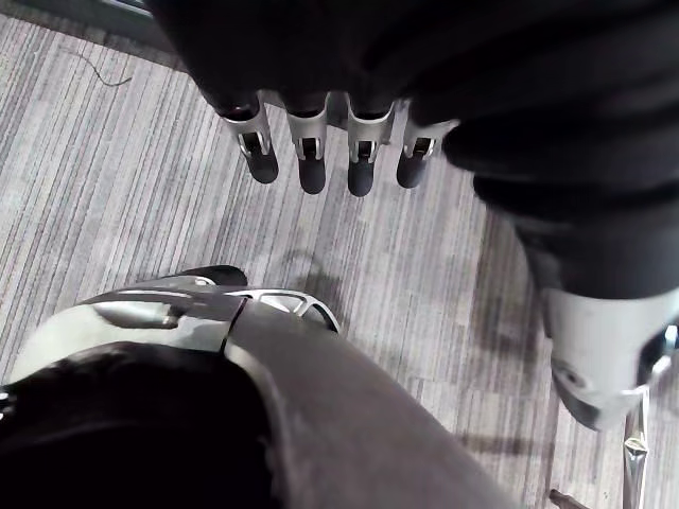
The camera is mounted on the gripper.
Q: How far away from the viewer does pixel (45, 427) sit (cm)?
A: about 8.7 cm
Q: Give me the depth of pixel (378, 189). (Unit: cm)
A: about 60.2 cm
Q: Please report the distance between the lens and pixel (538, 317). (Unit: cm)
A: about 65.2 cm
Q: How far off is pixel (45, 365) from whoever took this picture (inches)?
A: about 4.3 in
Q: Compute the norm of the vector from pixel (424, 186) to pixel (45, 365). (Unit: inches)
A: about 23.7 in
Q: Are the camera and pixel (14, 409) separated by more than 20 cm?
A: no
